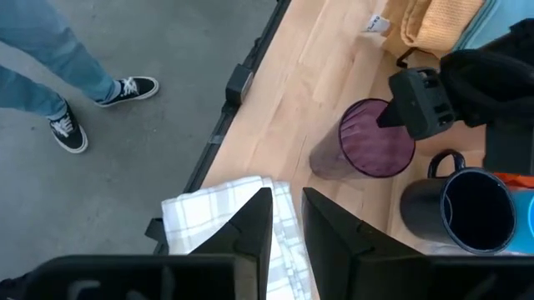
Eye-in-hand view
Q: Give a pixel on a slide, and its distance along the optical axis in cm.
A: Not in view
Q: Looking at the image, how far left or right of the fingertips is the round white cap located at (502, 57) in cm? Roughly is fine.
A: No round white cap visible
